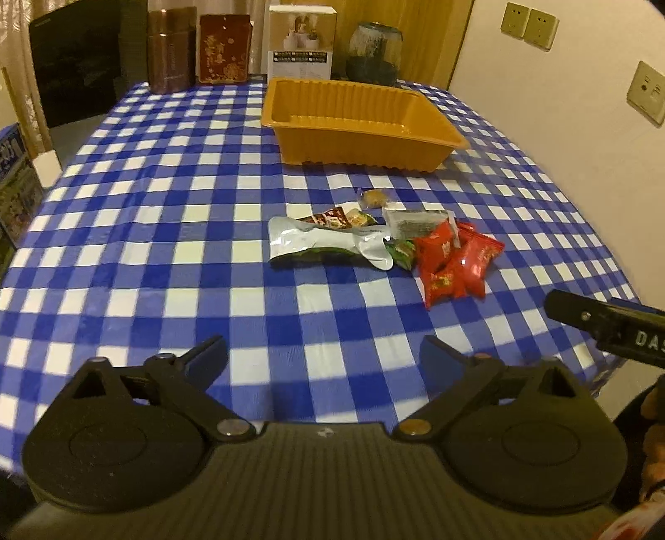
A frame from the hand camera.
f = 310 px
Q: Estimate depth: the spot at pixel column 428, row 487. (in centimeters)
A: 4 cm.
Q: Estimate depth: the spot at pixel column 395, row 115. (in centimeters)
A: 51 cm.
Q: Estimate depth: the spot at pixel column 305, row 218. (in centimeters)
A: 31 cm.
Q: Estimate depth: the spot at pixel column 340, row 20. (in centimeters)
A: 58 cm.
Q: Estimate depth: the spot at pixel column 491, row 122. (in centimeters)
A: 64 cm.
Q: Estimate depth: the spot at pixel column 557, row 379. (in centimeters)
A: 7 cm.
